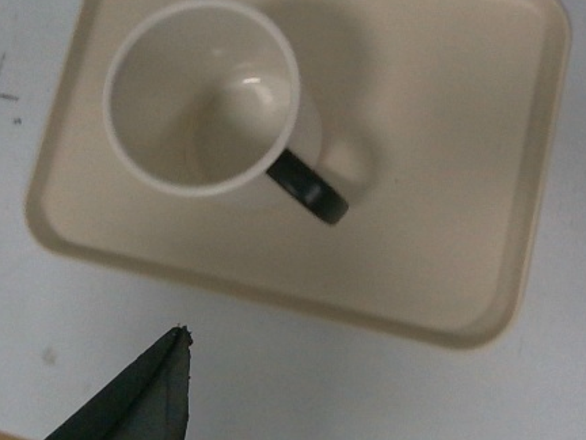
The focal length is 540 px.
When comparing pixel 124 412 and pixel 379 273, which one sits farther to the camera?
pixel 379 273

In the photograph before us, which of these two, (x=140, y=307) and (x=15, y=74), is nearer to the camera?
(x=140, y=307)

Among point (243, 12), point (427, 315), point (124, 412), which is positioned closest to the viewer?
point (124, 412)

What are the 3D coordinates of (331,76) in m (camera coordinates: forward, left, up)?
(0.330, -0.024, 0.088)

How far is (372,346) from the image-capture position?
30.7 cm

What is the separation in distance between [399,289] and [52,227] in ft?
0.72

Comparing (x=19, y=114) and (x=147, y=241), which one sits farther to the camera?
(x=19, y=114)

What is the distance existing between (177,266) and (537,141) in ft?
0.74

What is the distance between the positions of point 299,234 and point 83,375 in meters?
0.16

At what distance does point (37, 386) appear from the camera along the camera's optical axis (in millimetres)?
346

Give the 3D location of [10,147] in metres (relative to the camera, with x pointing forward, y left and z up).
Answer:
(0.370, 0.184, 0.048)

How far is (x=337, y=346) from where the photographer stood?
0.31m

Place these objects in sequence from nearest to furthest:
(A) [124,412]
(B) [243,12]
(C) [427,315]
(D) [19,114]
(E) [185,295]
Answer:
(A) [124,412]
(B) [243,12]
(C) [427,315]
(E) [185,295]
(D) [19,114]

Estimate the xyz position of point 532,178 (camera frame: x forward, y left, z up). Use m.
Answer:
(0.296, -0.137, 0.024)

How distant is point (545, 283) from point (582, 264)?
23 millimetres

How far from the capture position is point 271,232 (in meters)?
0.33

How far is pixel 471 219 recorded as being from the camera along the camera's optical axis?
0.30 m

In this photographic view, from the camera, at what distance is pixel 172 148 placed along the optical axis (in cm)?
33.3

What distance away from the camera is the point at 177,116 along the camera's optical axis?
33.3 cm

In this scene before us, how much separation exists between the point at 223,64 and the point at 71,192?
0.413 ft

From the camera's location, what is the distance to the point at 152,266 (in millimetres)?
338

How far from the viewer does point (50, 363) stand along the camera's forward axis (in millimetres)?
346

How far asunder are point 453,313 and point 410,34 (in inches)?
6.67
